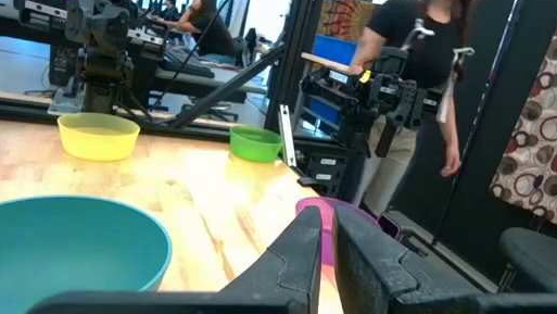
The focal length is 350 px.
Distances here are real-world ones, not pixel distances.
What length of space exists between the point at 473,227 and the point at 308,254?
227.4 centimetres

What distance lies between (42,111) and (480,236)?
6.965 ft

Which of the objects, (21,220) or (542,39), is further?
(542,39)

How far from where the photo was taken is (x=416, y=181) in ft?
8.21

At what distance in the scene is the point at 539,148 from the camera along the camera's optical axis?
1663mm

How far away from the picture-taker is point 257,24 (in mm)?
3904

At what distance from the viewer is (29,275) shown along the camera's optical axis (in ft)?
0.95

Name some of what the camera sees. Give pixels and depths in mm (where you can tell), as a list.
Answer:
- person (423, 54)
- yellow bowl (99, 136): 544 mm

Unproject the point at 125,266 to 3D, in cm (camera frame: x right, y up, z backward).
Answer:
(-13.4, -9.7, -31.2)

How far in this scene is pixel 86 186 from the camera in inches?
18.93

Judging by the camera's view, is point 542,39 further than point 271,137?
Yes

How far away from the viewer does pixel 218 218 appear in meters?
0.48

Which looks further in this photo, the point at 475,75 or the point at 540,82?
the point at 475,75

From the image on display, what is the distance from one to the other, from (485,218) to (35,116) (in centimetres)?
211.2

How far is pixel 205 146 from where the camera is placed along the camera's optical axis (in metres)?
0.75

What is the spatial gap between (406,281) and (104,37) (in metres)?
0.53

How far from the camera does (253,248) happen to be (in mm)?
436

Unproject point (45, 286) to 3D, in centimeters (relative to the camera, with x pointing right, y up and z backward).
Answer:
(-19.1, -10.6, -29.3)
